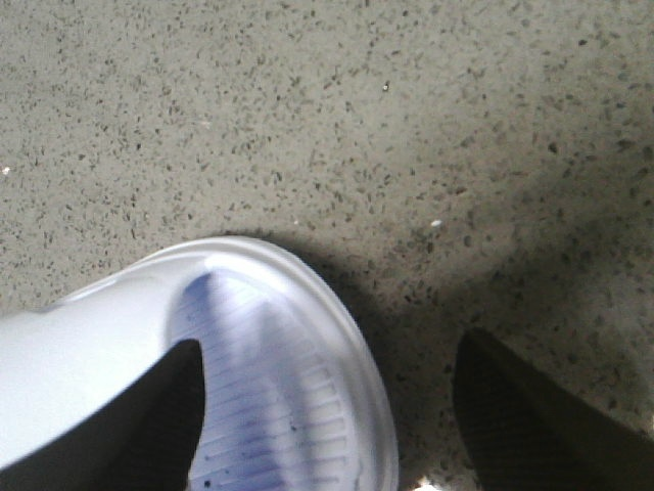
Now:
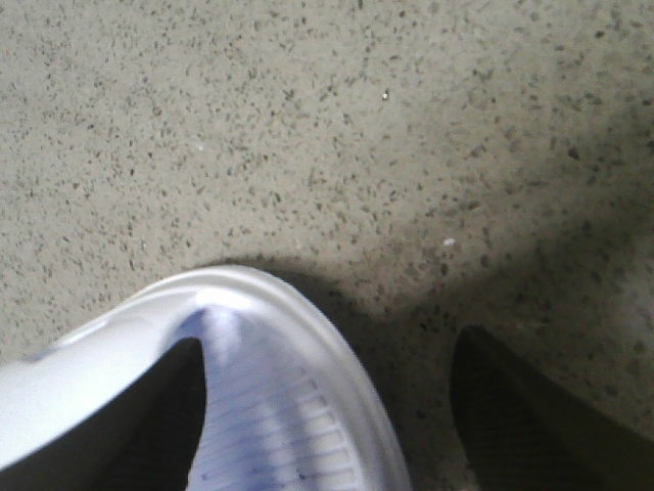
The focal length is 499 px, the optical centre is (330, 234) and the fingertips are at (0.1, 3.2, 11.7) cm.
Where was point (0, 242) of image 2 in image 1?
[2, 208]
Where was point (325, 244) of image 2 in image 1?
[321, 221]
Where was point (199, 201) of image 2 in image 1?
[203, 176]
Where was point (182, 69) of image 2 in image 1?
[193, 51]
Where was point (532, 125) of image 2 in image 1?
[518, 120]
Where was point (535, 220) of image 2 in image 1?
[515, 206]
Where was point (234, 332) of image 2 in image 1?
[238, 295]
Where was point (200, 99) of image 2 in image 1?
[209, 81]
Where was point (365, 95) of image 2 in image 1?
[367, 86]
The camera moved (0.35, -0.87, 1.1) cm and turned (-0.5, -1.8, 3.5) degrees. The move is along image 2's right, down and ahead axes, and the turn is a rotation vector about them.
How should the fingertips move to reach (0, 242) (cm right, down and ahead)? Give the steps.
Match in image 1: (2, 208)
Lens distortion: small
Without the rotation = (2, 208) rotated by (0.5, 1.8, -3.5) degrees = (23, 223)
Shift in x = 23 - 0 = 23 px
Pixels from centre = 23 - 330 = -307 px
Depth = (focal length · move right - pixels from centre · move ahead) / shift = (499 · 0.35 - (-307) · 1.1) / 23 = (174.65 - (-337.7)) / 23 = 512.35 / 23 = 22.3 cm
Right of the camera ≈ -14.6 cm
Down from the camera ≈ 0.4 cm
Offset = (right, down, depth) - fingertips = (-14.6, 0.4, 22.3) - (0.1, 3.2, 11.7) = (-14.7, -2.8, 10.6) cm
Between the fingers? no
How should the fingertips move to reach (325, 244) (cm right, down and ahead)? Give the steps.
Match in image 1: (321, 221)
Lens distortion: small
Without the rotation = (321, 221) rotated by (0.5, 1.8, -3.5) degrees = (336, 217)
Shift in y = 217 - 244 = -27 px
Pixels from centre = 217 - 234 = -17 px
Depth = (focal length · move down - pixels from centre · move ahead) / shift = (499 · (-0.87) - (-17) · 1.1) / (-27) = (-434.13 - (-18.7)) / (-27) = -415.43 / (-27) = 15.4 cm
Right of the camera = (x - centre x) · depth / focal length = (325 - 330) · 15.4 / 499 = -0.2 cm
Down from the camera = (y - centre y) · depth / focal length = (244 - 234) · 15.4 / 499 = 0.3 cm
Offset = (right, down, depth) - fingertips = (-0.2, 0.3, 15.4) - (0.1, 3.2, 11.7) = (-0.3, -2.9, 3.7) cm
Between the fingers? no
